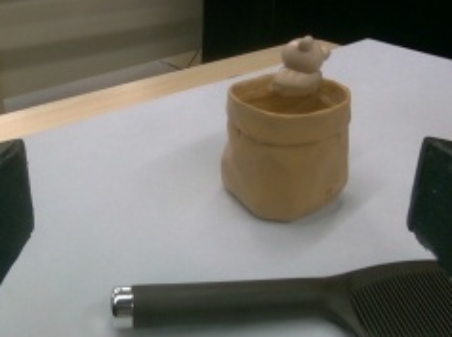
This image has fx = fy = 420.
The comb near [410, 315] vs the tan pot, which is nearer the lens?
the comb
Am I right that the tan pot is wider than 0.03 m?
yes
